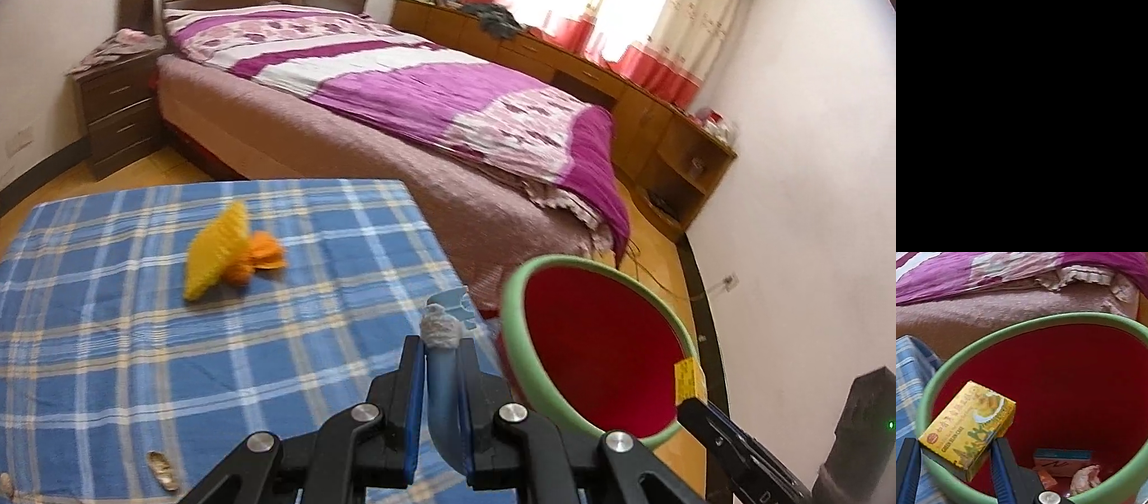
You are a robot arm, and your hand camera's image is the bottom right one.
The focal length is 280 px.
Q1. In this image, which is closer: pixel 1012,386 or pixel 1060,256?
A1. Pixel 1012,386

Q2. Taking depth into account, what's the distance between pixel 953,465 and pixel 909,275 (inches)?
A2. 41.3 inches

Q3. please estimate depth for pixel 909,275
[inches]
A3. 38.5 inches

